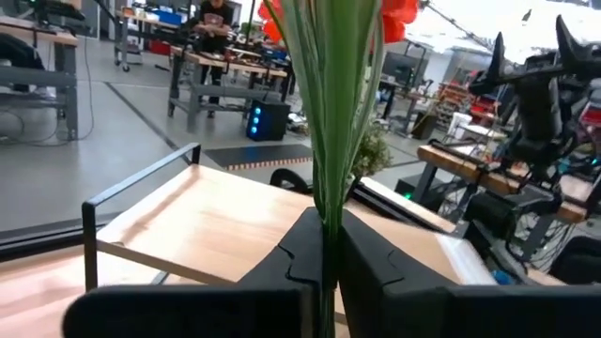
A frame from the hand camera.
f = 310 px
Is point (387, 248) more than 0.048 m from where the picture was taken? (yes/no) Yes.
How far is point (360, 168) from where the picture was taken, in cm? Depth: 69.0 cm.
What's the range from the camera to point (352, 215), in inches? Roughly 3.9 in from the viewpoint.
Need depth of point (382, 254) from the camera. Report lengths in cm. Approximately 7.1 cm.
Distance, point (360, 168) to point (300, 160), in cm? They're about 288.3 cm apart.
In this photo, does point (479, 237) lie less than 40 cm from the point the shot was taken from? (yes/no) No.
